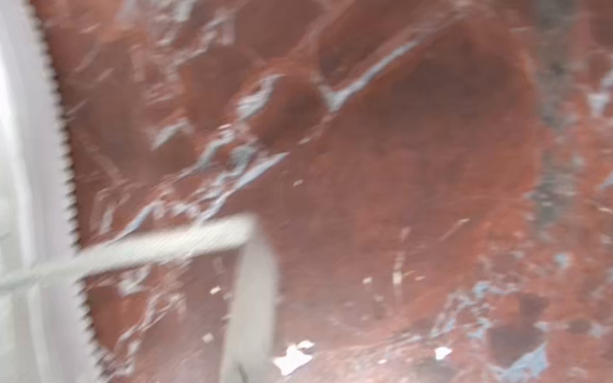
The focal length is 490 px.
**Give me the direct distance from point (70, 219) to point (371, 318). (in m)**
approximately 0.121 meters

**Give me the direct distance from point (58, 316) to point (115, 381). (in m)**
approximately 0.044 meters

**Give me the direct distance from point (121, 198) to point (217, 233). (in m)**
approximately 0.041 meters

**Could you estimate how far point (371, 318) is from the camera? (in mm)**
approximately 185 millimeters

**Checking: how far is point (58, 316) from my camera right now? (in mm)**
approximately 166 millimeters

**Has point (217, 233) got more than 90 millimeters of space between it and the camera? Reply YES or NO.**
YES

